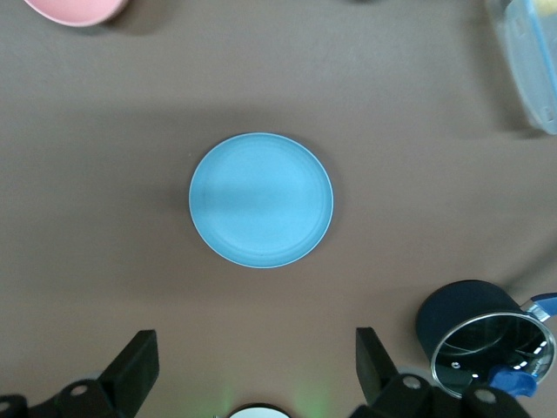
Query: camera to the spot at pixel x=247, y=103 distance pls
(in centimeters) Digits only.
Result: 43.5
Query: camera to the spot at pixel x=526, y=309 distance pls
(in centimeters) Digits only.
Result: 47.0
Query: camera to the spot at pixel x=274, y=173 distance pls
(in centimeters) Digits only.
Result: 46.4
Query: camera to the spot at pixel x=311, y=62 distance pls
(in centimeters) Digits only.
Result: 41.6
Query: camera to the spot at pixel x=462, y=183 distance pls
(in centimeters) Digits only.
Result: 47.0
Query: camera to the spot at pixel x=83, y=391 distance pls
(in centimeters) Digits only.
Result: 10.2
